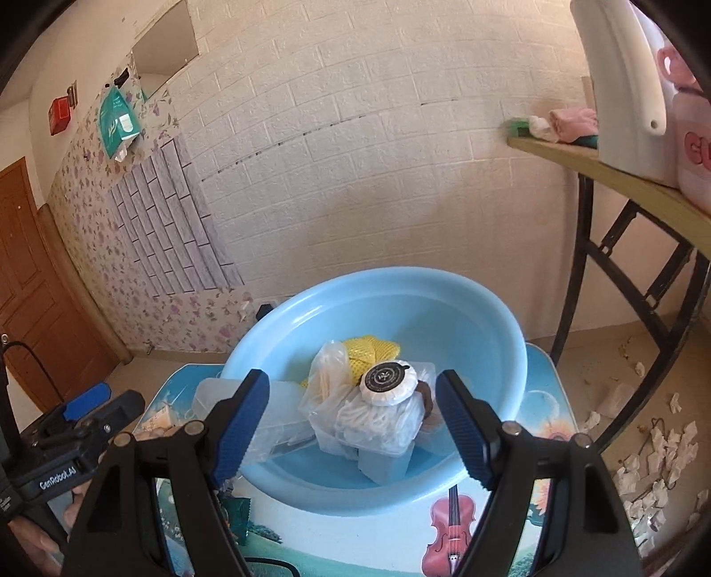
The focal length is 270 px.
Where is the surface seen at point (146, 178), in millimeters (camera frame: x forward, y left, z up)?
(728, 777, 454)

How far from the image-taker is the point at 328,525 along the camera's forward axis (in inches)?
6.63

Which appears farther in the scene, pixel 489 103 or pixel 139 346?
pixel 139 346

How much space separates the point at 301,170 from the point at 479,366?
2.109ft

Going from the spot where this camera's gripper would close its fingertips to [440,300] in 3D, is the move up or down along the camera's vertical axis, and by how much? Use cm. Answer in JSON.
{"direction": "up", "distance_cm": 3.6}

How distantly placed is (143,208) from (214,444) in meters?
1.171

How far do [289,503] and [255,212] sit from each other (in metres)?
0.779

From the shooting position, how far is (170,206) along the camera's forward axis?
2.578 ft

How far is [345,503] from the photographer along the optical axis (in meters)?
0.110

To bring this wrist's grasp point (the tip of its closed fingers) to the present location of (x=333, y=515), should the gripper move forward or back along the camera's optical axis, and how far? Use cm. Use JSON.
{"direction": "back", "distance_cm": 2.2}

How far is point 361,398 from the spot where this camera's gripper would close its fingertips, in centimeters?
5.8

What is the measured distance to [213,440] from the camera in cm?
6.6

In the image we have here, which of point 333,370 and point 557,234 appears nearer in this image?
point 333,370

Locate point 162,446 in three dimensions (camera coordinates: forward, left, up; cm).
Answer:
(6.2, 6.1, -4.7)

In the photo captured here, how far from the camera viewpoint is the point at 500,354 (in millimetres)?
180

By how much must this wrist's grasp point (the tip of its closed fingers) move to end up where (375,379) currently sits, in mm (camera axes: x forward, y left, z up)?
(49, -14, -18)

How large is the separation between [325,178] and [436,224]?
31.3 centimetres

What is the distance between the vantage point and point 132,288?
3.710ft

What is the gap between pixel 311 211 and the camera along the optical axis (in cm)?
71.9

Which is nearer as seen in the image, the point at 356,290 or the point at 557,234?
the point at 356,290

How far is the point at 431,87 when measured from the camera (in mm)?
463

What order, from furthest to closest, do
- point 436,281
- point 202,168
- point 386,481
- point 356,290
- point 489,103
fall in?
1. point 202,168
2. point 489,103
3. point 356,290
4. point 436,281
5. point 386,481

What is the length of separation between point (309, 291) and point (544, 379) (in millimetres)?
280

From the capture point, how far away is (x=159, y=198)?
0.775m

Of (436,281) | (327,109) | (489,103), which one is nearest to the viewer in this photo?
(436,281)

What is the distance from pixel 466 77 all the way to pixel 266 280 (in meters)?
0.851

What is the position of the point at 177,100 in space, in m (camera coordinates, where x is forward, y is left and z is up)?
(0.542, 0.551, 0.624)
